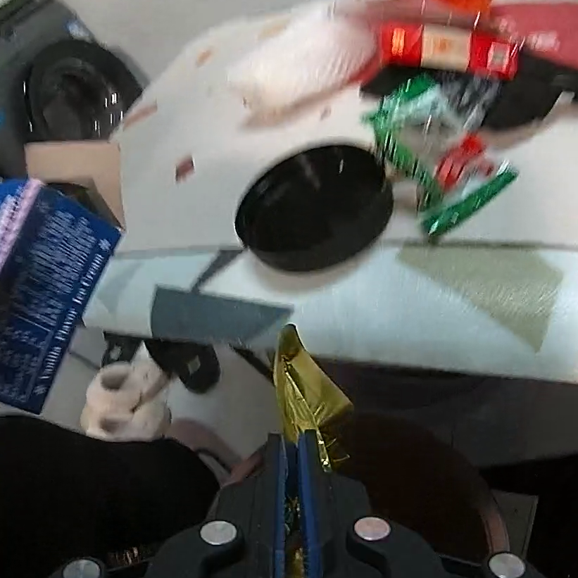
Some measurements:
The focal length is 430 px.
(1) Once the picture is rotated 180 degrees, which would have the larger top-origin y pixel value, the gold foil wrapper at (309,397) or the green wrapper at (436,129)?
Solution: the green wrapper
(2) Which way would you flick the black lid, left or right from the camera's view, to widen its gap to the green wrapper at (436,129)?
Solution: left
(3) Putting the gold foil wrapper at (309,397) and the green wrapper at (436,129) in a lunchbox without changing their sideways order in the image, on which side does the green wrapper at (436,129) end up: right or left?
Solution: right
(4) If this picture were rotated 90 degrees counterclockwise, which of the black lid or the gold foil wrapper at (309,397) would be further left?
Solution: the black lid
